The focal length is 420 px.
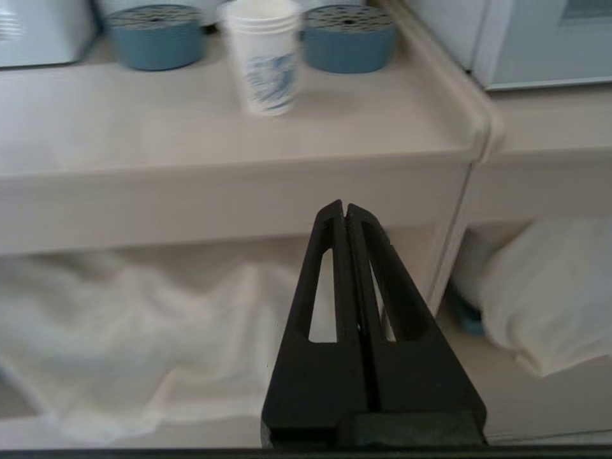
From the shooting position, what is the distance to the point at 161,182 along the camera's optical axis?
38.7 centimetres

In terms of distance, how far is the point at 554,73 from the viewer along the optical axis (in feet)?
1.504

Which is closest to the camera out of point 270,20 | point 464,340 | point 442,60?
point 270,20

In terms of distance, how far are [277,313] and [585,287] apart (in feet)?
1.750

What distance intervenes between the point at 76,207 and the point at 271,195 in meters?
0.186

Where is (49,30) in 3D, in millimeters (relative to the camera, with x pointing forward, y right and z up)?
(521, -320, 249)

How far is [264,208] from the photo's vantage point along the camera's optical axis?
1.383 feet

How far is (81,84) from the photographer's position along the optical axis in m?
0.507

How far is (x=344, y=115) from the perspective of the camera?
442 mm

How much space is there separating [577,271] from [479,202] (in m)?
0.379

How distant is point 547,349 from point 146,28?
81.6cm

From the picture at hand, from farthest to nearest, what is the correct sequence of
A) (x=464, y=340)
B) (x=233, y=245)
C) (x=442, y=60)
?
(x=464, y=340), (x=233, y=245), (x=442, y=60)

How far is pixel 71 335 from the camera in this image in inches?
26.97

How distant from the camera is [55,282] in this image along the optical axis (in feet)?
2.238

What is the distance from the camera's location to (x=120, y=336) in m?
0.694

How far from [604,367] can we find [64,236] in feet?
3.003

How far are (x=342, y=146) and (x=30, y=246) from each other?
335 millimetres

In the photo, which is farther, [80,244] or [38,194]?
[80,244]

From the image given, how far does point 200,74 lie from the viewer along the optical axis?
0.525m

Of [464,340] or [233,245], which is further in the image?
[464,340]

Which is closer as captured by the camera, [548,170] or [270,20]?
[270,20]

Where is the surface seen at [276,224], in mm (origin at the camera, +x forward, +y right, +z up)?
(440, -30, 6)

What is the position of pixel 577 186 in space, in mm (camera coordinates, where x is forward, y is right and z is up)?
(437, 288, 46)
